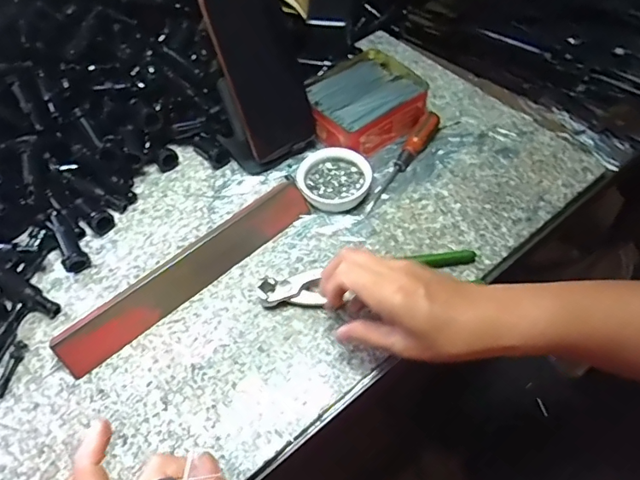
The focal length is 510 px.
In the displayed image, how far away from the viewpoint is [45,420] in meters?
0.406

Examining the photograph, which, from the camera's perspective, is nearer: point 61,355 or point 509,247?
point 61,355

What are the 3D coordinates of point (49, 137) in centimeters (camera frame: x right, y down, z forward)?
(-28.3, -10.7, 53.8)

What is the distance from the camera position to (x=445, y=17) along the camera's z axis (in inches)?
30.12

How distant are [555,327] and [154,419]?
12.29 inches

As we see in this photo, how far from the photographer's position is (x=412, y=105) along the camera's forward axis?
571mm

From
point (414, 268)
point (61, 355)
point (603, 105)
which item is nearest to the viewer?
point (414, 268)

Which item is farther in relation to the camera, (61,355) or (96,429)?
(61,355)

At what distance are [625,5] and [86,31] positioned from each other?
2.069ft

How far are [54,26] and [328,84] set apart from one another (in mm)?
311

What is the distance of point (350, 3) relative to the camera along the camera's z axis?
0.698 meters

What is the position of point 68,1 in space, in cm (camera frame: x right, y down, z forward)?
(-28.2, -26.8, 57.9)

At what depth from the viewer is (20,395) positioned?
41.9 cm

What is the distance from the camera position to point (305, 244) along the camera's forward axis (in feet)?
1.640

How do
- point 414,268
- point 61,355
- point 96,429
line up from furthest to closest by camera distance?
point 61,355 > point 414,268 > point 96,429

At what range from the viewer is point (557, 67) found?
642 millimetres

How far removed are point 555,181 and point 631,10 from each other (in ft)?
0.841

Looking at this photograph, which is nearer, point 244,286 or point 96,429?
point 96,429

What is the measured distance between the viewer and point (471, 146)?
1.891 ft

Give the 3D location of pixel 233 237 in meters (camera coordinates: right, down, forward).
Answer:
(-0.085, -0.002, 0.499)

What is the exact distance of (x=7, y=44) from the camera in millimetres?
545

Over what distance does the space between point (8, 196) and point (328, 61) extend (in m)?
0.372

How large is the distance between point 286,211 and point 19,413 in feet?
0.954
